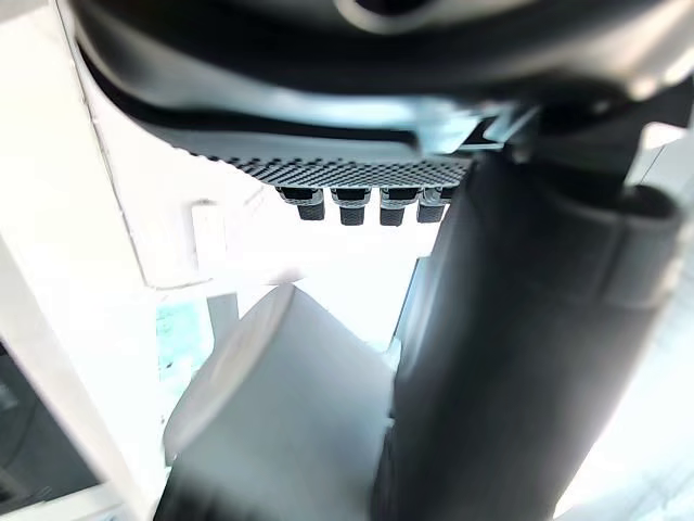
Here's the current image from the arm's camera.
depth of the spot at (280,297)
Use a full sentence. Relative to the camera, the spot at (280,297) sits at a depth of 5.1 inches.
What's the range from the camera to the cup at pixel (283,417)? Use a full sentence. From the viewpoint of this photo, the cup at pixel (283,417) is 4.2 inches away.
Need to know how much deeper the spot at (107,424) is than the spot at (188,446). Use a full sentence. The distance from the camera to the spot at (107,424) minus the distance to the spot at (188,446) comes out to 12.6 inches.
